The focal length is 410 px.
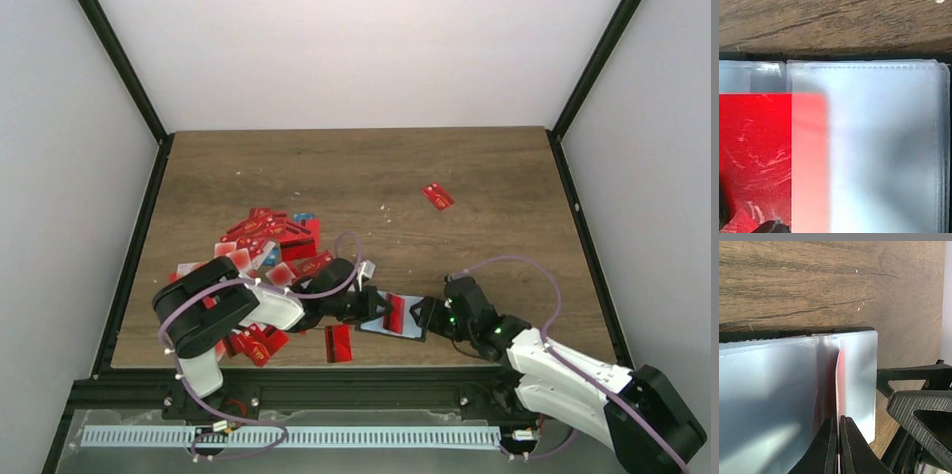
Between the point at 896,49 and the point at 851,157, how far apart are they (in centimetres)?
3.3

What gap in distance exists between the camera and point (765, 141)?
128 millimetres

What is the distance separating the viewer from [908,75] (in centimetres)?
9.8

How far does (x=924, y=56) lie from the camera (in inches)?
4.24

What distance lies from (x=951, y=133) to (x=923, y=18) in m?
0.034

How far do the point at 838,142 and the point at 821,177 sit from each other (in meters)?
0.013

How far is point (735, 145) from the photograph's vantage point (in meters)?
0.131

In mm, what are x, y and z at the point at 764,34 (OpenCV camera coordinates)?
(-26, -31, 155)

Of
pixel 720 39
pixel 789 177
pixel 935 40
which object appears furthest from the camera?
pixel 720 39

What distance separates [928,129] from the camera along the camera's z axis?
3.73 inches

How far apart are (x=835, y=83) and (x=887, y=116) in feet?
0.066

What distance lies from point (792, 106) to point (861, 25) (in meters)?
0.032

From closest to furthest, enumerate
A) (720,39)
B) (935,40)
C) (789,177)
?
1. (935,40)
2. (789,177)
3. (720,39)

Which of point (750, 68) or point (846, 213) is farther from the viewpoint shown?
point (750, 68)

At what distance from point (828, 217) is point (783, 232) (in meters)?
0.025

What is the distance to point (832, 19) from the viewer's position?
13.1 cm

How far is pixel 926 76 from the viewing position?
3.71 inches

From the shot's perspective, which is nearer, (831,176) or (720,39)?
(831,176)

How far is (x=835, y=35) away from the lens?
0.427 ft

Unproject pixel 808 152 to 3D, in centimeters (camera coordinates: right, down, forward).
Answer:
(-0.8, 1.1, 12.2)

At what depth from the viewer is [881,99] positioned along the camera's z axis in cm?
10.4

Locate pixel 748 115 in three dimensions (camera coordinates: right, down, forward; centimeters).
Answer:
(-2.6, 0.0, 12.9)
